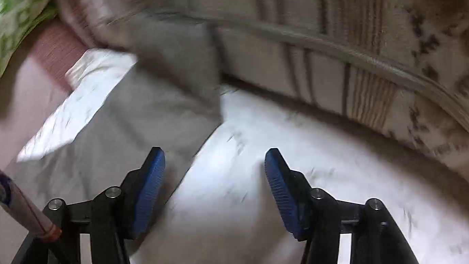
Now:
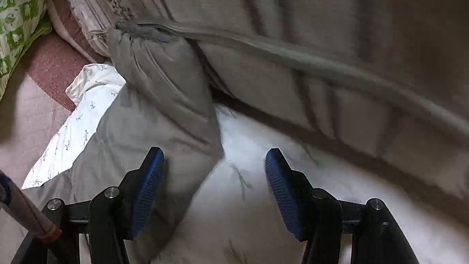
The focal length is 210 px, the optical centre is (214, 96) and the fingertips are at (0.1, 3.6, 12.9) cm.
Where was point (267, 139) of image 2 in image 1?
[260, 108]
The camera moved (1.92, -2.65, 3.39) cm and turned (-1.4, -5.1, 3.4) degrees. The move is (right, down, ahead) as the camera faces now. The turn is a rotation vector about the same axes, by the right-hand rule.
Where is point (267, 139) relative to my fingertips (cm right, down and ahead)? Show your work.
Match in image 1: (260, 108)
Lens distortion: small
With the camera's turn undone = (260, 108) rotated by (1.4, 5.1, -3.4) degrees = (280, 100)
Disparity in y = 100 - 139 = -39 px
Pixels from centre = 100 - 96 = 4 px
Depth = (focal length × move down - pixels from centre × move ahead) / disparity = (210 × (-2.65) - 4 × 3.39) / (-39) = (-556.5 - 13.56) / (-39) = -570.06 / (-39) = 14.6 cm
Right of the camera ≈ 3.8 cm
Down from the camera ≈ 3.1 cm
Offset = (right, down, depth) - fingertips = (3.8, 3.1, 14.6) - (0.1, 3.6, 12.9) = (3.7, -0.5, 1.7) cm
If I closed now, would that point be between the fingertips? no
